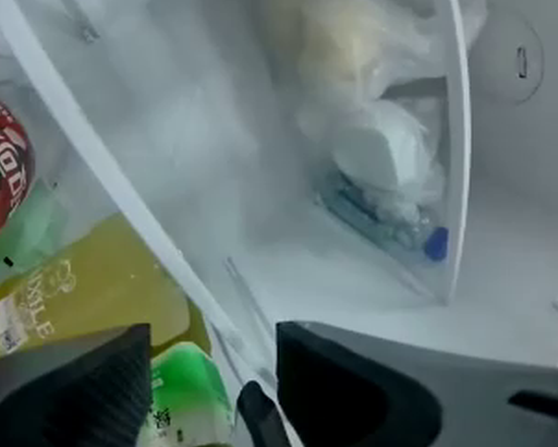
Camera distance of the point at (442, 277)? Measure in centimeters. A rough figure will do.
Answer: 33
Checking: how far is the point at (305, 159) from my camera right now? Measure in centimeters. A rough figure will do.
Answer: 47
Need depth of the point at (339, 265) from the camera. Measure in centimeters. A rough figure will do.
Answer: 42
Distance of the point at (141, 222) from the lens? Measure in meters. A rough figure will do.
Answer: 0.09
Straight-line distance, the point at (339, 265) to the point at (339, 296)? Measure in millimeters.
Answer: 52
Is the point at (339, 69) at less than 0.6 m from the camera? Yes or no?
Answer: yes
